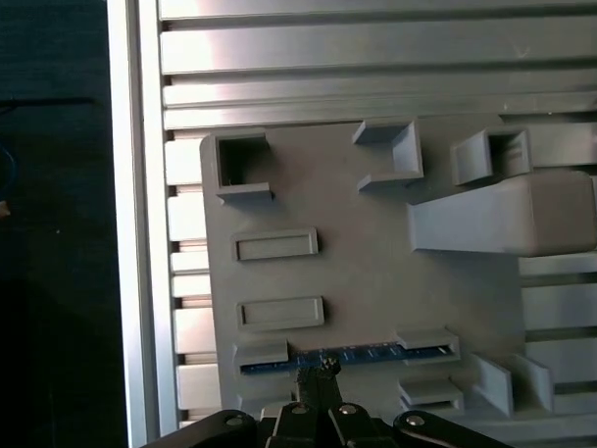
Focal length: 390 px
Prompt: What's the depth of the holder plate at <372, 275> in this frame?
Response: 270 millimeters

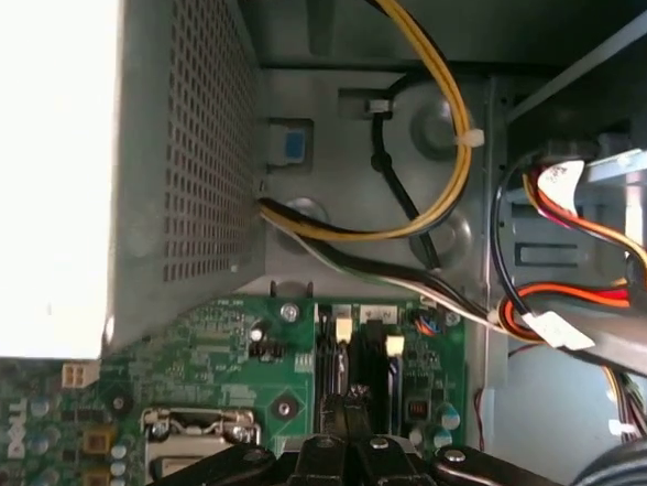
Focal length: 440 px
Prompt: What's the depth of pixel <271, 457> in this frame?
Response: 105 millimeters

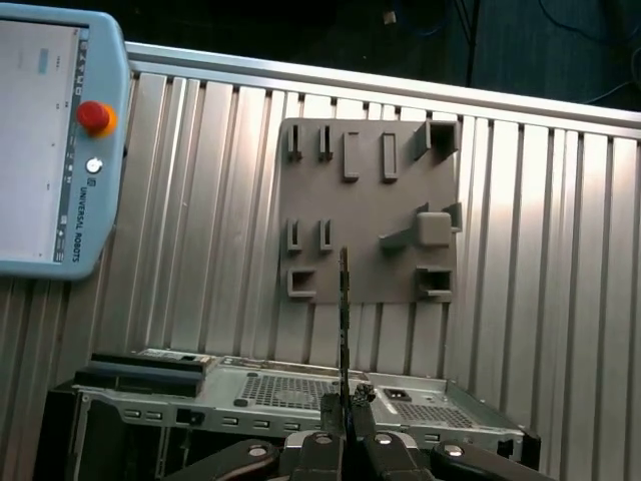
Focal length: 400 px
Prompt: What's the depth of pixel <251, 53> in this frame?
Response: 1314 millimeters

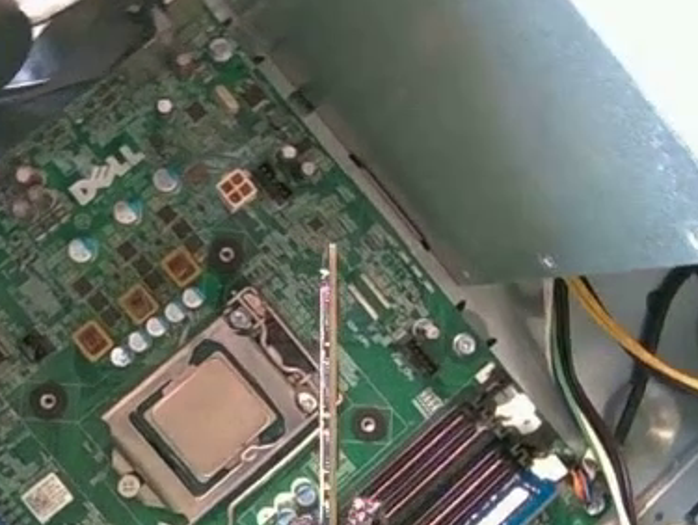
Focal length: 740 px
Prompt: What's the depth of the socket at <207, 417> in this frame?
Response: 237 millimeters

